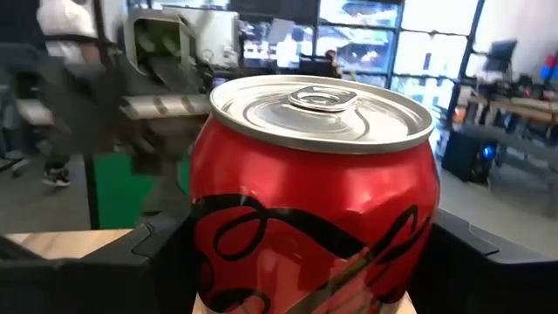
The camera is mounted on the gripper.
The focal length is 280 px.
What is the depth value of point (442, 282)? Use a full sentence.
Answer: In this image, the depth of point (442, 282) is roughly 0.2 feet.
Based on this photo, what's the distance between point (276, 20) and point (380, 51)? Use a full sentence.
Answer: Point (380, 51) lies at a distance from point (276, 20) of about 5.1 feet.
how far away is point (474, 19) from point (160, 19)
Use a full sentence.
Answer: The straight-line distance between point (160, 19) and point (474, 19) is 16.1 feet.
Ranking point (74, 169) and point (474, 19) by distance from the camera, which comes out farther? Use a full sentence.
Answer: Between point (74, 169) and point (474, 19), the one lying at greater depth is point (474, 19).
Which one is less deep in the scene, point (276, 20) or point (91, 164)? Use a full sentence.
Answer: Measured from the camera, the closer of point (276, 20) and point (91, 164) is point (91, 164).
please estimate depth for point (380, 51)
Use a full sentence.
Answer: From the viewpoint of this photo, point (380, 51) is 13.3 feet away.
